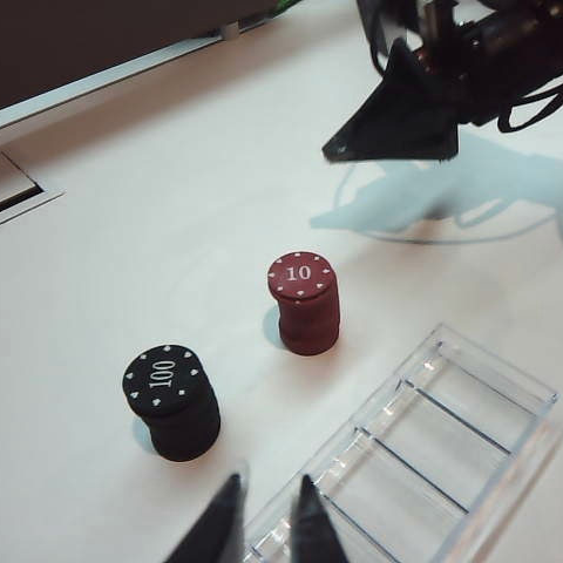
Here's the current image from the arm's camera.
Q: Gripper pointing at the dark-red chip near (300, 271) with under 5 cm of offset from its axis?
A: no
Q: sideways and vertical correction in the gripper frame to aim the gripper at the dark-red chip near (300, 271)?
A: left 0.5 cm; down 6.8 cm
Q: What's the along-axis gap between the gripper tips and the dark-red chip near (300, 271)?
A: 21.5 cm
